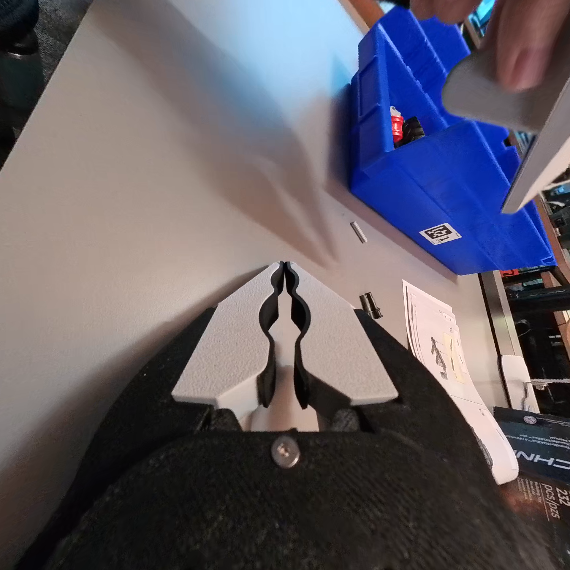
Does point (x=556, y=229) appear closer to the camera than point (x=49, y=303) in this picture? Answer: No
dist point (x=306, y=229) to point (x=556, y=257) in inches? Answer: 68.1
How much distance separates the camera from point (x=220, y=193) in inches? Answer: 5.8
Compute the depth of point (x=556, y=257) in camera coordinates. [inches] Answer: 48.4
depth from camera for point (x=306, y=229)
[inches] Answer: 7.4
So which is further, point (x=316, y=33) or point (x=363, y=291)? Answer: point (x=316, y=33)
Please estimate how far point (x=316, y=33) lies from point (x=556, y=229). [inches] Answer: 69.6
